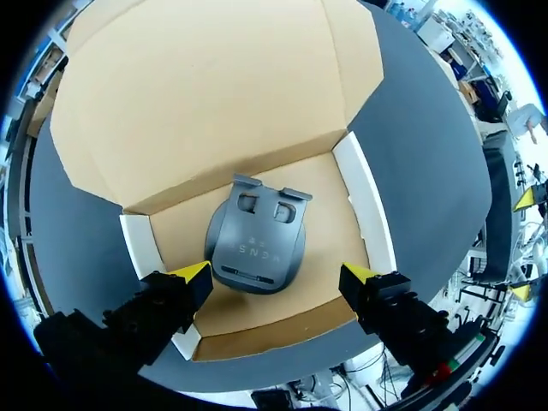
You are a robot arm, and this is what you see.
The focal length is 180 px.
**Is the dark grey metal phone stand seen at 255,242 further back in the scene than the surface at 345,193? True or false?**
False.

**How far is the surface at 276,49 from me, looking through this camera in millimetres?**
Around 79mm.

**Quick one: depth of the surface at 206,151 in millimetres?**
Around 106mm.

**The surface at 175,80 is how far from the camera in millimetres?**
Around 74mm.

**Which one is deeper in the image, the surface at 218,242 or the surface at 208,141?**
The surface at 218,242.

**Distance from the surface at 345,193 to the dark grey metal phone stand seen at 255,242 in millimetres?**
Around 90mm.

